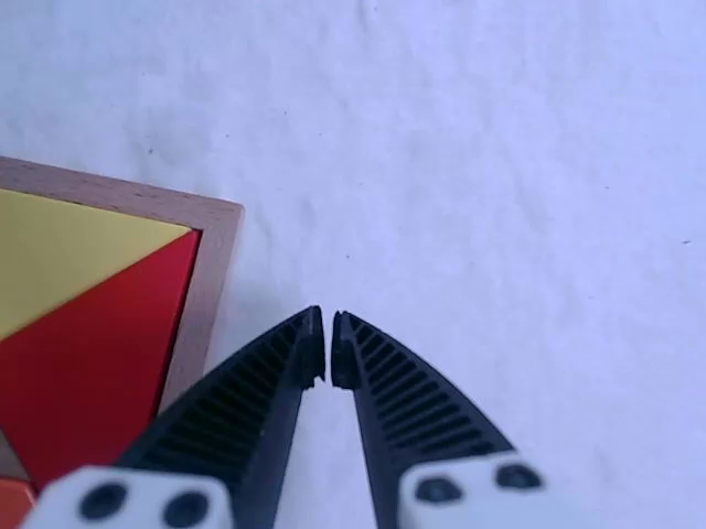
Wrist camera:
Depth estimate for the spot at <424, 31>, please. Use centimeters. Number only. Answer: 17.1
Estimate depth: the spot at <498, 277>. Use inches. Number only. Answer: 6.0
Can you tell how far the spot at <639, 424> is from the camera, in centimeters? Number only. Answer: 14.5
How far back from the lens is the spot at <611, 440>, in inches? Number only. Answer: 5.6
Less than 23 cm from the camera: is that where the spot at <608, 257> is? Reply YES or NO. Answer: YES
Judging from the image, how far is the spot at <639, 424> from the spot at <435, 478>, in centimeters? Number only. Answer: 9.8
